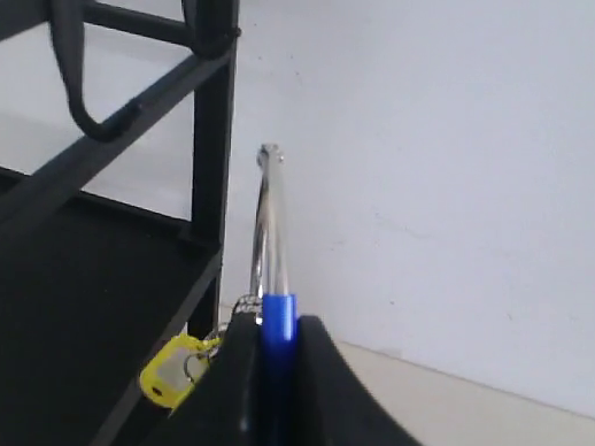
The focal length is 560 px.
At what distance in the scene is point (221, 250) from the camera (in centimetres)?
39.1

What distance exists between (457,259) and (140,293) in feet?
0.913

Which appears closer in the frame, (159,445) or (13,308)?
(159,445)

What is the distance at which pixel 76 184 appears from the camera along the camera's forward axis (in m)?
0.192

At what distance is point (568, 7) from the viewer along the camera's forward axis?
361 millimetres

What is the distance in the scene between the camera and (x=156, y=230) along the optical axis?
390mm

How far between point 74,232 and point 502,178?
1.034 feet

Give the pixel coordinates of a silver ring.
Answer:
(268, 218)

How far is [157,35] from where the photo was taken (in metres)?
0.307

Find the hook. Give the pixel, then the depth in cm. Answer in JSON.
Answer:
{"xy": [69, 58], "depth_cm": 18.0}

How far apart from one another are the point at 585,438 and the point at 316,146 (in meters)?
0.350

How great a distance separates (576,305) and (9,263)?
43.6 centimetres

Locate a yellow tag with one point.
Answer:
[172, 371]

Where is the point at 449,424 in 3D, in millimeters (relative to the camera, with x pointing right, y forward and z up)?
(134, 512, -177)

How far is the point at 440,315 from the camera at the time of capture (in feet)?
1.755

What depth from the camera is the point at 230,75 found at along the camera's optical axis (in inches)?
12.79

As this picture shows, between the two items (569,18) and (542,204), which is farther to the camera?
(542,204)

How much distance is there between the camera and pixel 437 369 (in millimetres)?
572

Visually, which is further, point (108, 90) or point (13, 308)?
point (108, 90)

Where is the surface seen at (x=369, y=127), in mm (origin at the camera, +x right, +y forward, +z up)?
(56, 444, 75)
